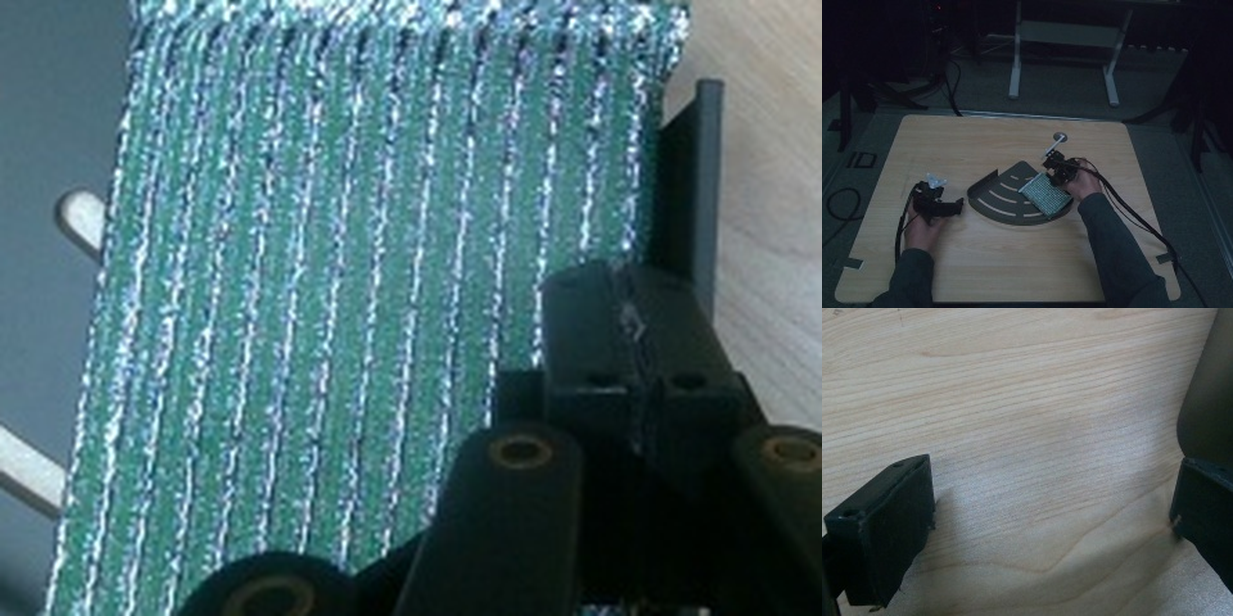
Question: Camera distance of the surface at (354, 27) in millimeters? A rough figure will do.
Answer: 116 mm

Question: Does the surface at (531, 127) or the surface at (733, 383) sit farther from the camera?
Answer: the surface at (531, 127)

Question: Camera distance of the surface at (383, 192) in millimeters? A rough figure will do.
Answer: 117 mm

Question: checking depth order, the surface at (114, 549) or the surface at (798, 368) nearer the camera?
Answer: the surface at (114, 549)

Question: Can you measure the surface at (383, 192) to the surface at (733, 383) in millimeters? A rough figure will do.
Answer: 60 mm

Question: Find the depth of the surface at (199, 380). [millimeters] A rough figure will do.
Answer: 118 mm

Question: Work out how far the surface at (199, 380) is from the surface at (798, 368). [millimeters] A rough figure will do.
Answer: 105 mm

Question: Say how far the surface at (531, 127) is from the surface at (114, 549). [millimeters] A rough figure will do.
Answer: 85 mm

